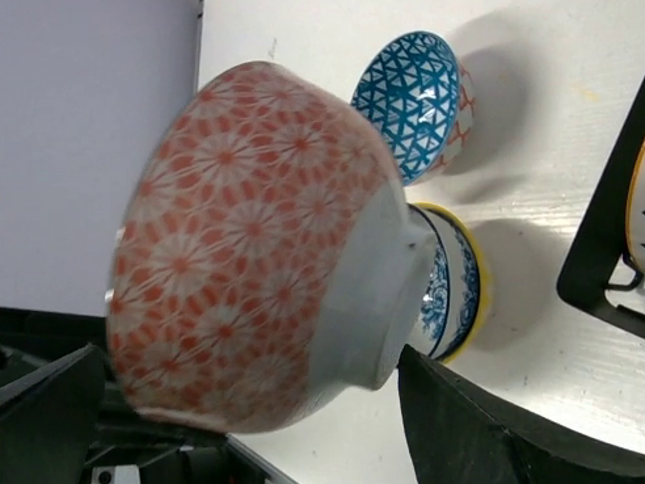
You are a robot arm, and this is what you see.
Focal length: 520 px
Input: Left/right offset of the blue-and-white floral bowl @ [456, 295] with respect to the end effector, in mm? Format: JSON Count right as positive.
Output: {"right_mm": 122}
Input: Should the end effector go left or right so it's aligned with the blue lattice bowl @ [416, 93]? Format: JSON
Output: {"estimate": "right"}
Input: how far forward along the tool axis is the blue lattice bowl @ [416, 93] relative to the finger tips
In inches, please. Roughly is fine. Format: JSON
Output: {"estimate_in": 13}
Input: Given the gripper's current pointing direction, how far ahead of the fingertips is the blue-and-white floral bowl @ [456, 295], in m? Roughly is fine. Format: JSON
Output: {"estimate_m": 0.12}
